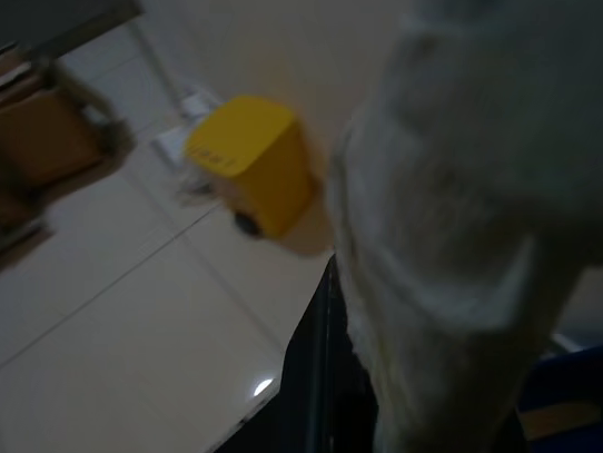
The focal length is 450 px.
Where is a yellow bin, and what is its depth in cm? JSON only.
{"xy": [246, 148], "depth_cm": 92.8}
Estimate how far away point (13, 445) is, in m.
0.875
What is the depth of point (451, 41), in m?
0.052
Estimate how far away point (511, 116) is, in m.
0.049
